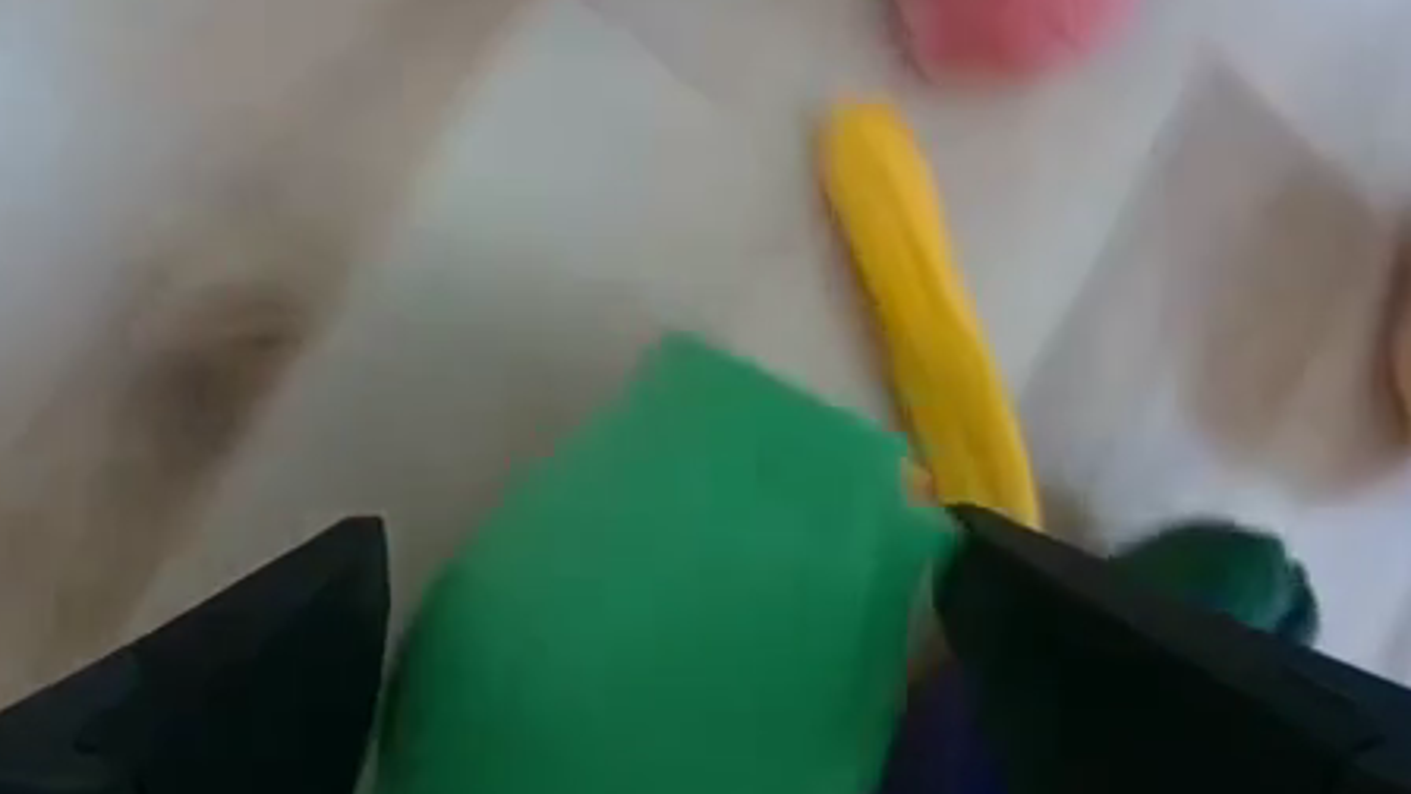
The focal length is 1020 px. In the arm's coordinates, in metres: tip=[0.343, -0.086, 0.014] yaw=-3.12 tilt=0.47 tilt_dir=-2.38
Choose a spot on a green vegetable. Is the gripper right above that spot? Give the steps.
Green vegetable: pixel (634, 653)
Where the gripper would land: (659, 557)
Error right in the image ≈ -0.010 m
Error up in the image ≈ -0.005 m
Image right, in the arm's axes = (cos(yaw), sin(yaw)) = (cos(-3.12), sin(-3.12)) = (-1.000, -0.022)
Image up, in the arm's axes = (-sin(yaw), cos(yaw)) = (0.022, -1.000)
Move = error right × image right + error up × image up = -0.010 × (-1.000, -0.022) + (-0.005) × (0.022, -1.000) = (0.010, 0.005) m
Target = tip + move = (0.343, -0.086) + (0.010, 0.005) = (0.353, -0.081) m
Length of the move = √(0.010² + 0.005²) = 0.011 m
Lined up (within 0.02 m)? 0.011 < 0.02, so yes
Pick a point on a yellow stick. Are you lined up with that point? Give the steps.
Yellow stick: pixel (924, 307)
Where the gripper would land: (659, 557)
Error right in the image ≈ 0.043 m
Error up in the image ≈ 0.027 m
Image right, in the arm's axes = (cos(yaw), sin(yaw)) = (cos(-3.12), sin(-3.12)) = (-1.000, -0.022)
Image up, in the arm's axes = (-sin(yaw), cos(yaw)) = (0.022, -1.000)
Move = error right × image right + error up × image up = 0.043 × (-1.000, -0.022) + 0.027 × (0.022, -1.000) = (-0.042, -0.028) m
Target = tip + move = (0.343, -0.086) + (-0.042, -0.028) = (0.301, -0.114) m
Length of the move = √((-0.042)² + (-0.028)²) = 0.050 m
Lined up (within 0.02 m)? 0.050 ≥ 0.02, so no
